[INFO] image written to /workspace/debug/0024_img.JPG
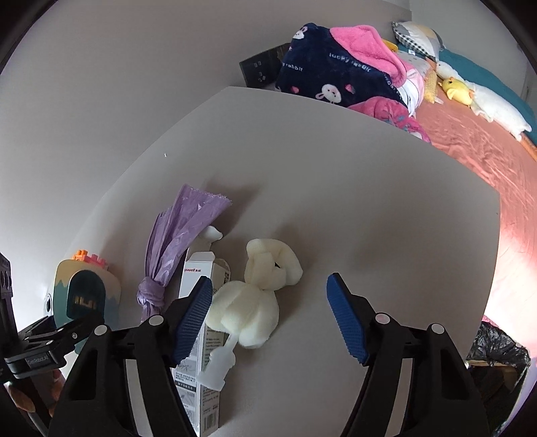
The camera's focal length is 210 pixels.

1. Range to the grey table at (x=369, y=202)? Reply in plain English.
Estimated at 16.3 cm.
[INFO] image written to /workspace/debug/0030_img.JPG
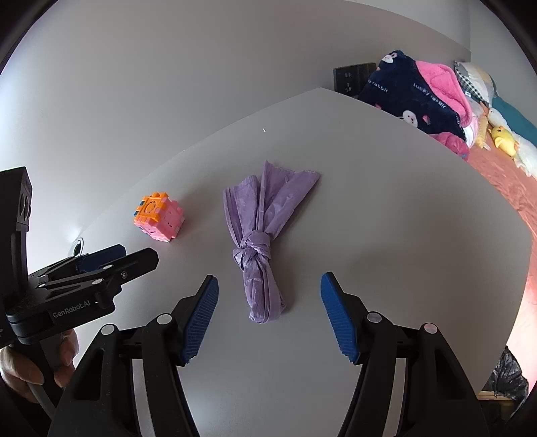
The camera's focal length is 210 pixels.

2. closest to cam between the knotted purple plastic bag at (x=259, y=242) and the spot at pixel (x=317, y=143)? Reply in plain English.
Should be the knotted purple plastic bag at (x=259, y=242).
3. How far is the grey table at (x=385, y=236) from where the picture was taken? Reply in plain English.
16.3 cm or so.
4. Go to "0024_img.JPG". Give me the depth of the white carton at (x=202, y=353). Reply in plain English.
About 11.1 cm from the camera.
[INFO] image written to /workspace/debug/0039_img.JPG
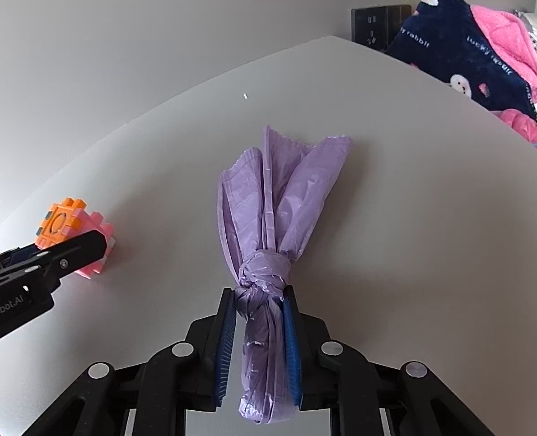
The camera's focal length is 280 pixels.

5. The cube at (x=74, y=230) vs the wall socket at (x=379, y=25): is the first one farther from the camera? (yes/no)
no
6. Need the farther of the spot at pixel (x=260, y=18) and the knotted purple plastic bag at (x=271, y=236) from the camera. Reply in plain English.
The farther one is the spot at pixel (x=260, y=18).
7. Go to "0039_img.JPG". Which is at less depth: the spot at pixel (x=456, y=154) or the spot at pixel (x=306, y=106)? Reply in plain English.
The spot at pixel (x=456, y=154) is in front.
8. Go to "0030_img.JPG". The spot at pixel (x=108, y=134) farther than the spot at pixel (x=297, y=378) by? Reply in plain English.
Approximately 9.1 cm.
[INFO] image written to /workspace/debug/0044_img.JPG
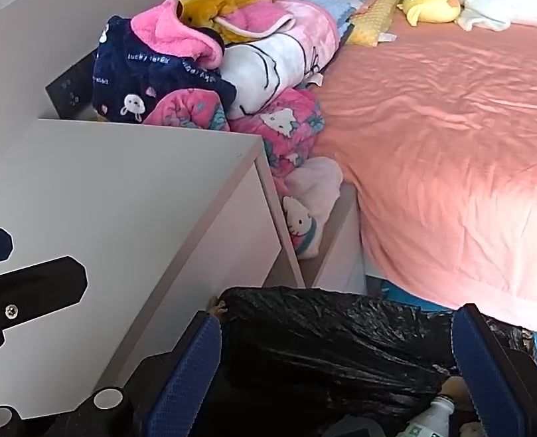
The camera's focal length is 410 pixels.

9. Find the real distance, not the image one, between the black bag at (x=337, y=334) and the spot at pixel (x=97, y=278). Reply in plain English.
Somewhere around 23.4 cm.
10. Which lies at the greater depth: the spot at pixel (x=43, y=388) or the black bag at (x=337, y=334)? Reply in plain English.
My answer is the black bag at (x=337, y=334).
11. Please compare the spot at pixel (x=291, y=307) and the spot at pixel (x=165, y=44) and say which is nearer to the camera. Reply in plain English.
Looks like the spot at pixel (x=291, y=307).
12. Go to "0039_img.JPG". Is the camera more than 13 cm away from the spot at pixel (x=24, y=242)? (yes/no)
yes
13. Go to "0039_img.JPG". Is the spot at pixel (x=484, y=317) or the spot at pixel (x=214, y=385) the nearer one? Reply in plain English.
The spot at pixel (x=214, y=385) is the nearer one.
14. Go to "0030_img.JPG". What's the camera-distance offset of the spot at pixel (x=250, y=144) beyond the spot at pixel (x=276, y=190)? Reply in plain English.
The spot at pixel (x=250, y=144) sits 7.1 cm further back.
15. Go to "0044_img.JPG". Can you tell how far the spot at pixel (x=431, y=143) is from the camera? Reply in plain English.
Around 78.8 cm.
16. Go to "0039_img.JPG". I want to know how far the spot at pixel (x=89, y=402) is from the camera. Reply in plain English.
Roughly 4.6 cm from the viewpoint.
